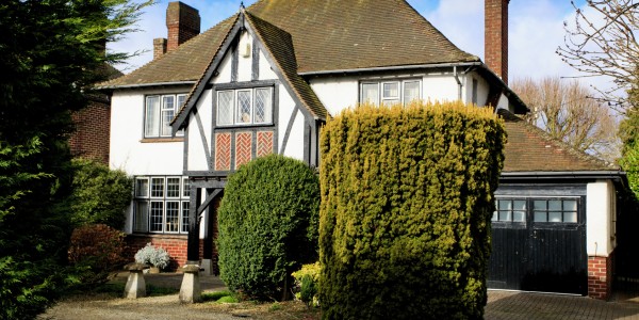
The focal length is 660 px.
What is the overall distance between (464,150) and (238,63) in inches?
417

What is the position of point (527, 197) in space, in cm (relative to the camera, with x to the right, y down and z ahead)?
(494, 90, 1576)

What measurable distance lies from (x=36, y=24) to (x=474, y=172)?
5.53m

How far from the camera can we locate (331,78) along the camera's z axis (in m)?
18.6

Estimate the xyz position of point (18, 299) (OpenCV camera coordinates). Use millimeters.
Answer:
(-2780, 1284, 6137)

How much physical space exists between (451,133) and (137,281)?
26.0ft

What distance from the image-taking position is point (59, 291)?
6.68 metres

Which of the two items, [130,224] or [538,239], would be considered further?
[130,224]

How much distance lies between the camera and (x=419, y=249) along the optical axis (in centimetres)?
866

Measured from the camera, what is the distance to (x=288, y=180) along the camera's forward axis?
12836 millimetres

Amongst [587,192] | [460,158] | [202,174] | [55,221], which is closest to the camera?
[55,221]

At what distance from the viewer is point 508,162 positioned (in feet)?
52.2

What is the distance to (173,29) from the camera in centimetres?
2336

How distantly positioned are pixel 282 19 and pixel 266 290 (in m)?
11.4

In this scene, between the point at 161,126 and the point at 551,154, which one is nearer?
the point at 551,154

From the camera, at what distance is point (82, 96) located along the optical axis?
23.4ft

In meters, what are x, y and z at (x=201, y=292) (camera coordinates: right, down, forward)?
(-2.55, 2.87, 14.37)

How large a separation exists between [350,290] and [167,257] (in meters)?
11.8

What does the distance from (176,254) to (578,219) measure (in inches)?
445

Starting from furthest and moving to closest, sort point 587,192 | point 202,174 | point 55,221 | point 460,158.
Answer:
point 202,174 > point 587,192 > point 460,158 > point 55,221

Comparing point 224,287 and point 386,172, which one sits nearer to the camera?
point 386,172

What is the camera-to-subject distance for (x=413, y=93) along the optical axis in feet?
58.4

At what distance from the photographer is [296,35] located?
67.4ft
